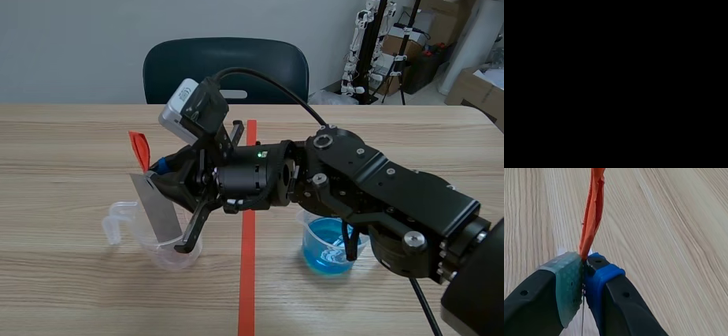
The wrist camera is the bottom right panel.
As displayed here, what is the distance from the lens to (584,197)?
0.374 metres

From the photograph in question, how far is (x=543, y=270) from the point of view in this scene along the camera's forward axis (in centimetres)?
10.1

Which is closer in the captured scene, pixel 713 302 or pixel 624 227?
pixel 713 302

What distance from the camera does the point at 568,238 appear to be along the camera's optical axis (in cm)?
32.3

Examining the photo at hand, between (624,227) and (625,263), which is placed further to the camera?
(624,227)

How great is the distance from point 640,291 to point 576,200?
6.49 inches

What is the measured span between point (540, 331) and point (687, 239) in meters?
0.285

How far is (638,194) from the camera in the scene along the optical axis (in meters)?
0.390

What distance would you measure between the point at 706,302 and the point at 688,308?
0.074 feet

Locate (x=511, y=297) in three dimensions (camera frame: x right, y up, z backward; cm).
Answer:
(-3.4, -1.5, -8.3)

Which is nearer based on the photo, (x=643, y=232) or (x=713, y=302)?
(x=713, y=302)

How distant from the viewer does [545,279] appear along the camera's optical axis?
9.4 centimetres

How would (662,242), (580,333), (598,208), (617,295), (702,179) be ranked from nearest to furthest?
(617,295), (598,208), (580,333), (662,242), (702,179)

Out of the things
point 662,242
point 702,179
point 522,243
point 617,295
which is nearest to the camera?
point 617,295

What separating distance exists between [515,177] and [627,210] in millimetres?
178

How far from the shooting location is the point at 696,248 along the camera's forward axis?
0.336 m

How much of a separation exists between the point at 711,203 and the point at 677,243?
10.8cm

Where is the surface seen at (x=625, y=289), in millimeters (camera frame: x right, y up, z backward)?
(3, -13, -93)

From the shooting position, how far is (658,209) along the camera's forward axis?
0.375 m

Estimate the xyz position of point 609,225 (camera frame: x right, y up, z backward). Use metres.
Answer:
(-0.009, 0.035, -0.345)

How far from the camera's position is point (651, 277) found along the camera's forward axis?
300mm

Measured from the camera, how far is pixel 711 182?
43.1cm

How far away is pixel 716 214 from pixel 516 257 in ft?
0.923
